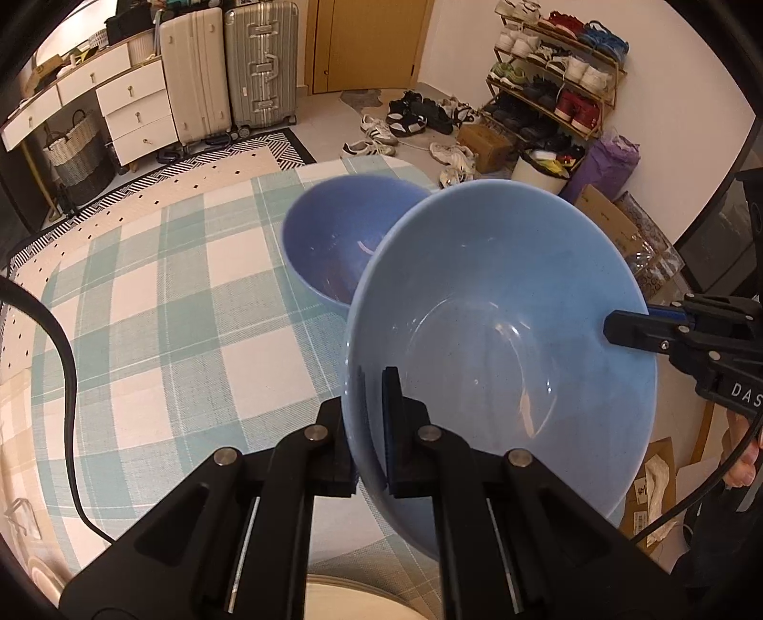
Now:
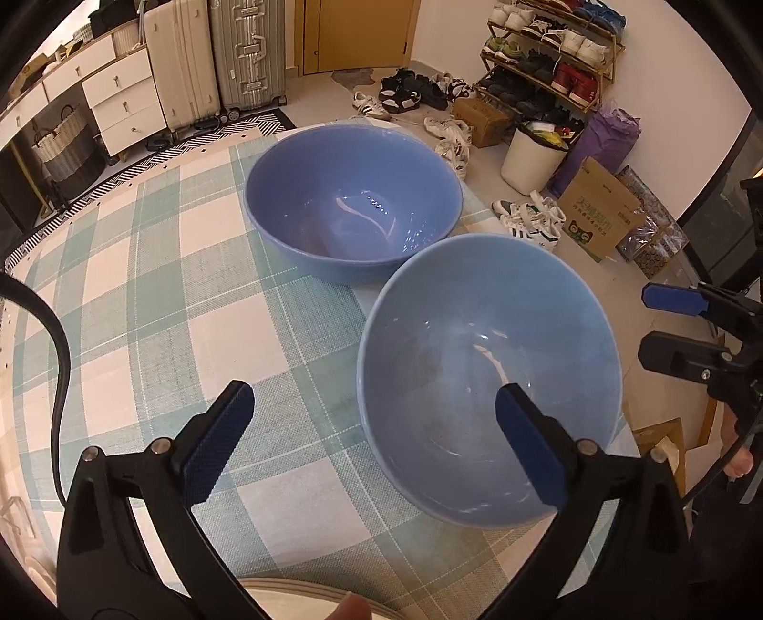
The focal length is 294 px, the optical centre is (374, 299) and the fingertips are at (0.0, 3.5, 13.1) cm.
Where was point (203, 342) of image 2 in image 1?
[236, 368]
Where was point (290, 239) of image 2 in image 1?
[316, 281]
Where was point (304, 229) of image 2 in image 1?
[328, 269]
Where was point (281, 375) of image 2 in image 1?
[309, 399]
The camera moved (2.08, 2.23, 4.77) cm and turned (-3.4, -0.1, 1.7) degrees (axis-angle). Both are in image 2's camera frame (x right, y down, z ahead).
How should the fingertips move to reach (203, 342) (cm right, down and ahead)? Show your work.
Match in image 1: (236, 368)
Lens distortion: too large to triangulate
Depth ≈ 26.9 cm
Right of the camera ≈ -17.9 cm
Down from the camera ≈ 4.6 cm
Offset = (right, down, depth) - fingertips = (-17.9, 4.6, 26.9) - (0.0, 3.5, 13.1) = (-17.9, 1.1, 13.8) cm
Between the fingers? no
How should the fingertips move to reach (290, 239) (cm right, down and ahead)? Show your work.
Match in image 1: (316, 281)
Lens distortion: too large to triangulate
Depth ≈ 31.0 cm
Right of the camera ≈ -9.2 cm
Down from the camera ≈ -6.6 cm
Offset = (right, down, depth) - fingertips = (-9.2, -6.6, 31.0) - (0.0, 3.5, 13.1) = (-9.2, -10.1, 17.9) cm
Between the fingers? no
